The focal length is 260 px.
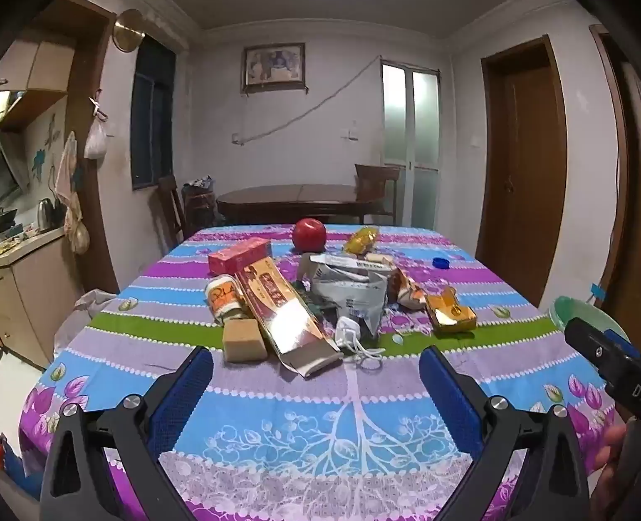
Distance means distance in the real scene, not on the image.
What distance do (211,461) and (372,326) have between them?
8.54 inches

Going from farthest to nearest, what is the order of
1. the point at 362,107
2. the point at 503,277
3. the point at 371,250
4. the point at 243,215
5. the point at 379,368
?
the point at 362,107 > the point at 503,277 > the point at 243,215 > the point at 371,250 > the point at 379,368

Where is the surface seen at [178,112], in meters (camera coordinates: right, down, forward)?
(-1.333, -1.432, 1.850)

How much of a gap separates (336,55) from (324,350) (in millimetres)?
2557

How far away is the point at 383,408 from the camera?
0.644ft

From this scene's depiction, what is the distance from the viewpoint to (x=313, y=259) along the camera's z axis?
1.157 feet

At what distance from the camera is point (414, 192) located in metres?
2.40

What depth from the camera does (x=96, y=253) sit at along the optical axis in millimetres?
1045

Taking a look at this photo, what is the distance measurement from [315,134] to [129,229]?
170.0 centimetres

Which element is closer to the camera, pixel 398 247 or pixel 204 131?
pixel 398 247

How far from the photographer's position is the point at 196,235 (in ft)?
2.37

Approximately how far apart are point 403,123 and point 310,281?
2392mm

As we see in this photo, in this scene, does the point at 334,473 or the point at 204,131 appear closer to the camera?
the point at 334,473

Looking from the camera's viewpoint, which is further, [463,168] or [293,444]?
[463,168]

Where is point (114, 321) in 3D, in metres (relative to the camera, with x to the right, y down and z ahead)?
(-0.322, 0.090, 0.295)

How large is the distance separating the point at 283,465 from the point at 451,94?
2.92 meters

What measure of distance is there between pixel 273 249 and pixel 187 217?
1.81 meters

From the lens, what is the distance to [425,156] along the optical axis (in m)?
2.26

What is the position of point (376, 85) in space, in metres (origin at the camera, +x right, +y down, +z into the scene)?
(0.527, -1.649, 1.945)

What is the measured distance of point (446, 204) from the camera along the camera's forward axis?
235.2cm

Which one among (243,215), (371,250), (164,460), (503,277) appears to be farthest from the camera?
(503,277)

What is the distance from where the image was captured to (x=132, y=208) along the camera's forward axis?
1.32 metres

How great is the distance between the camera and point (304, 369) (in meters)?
0.23
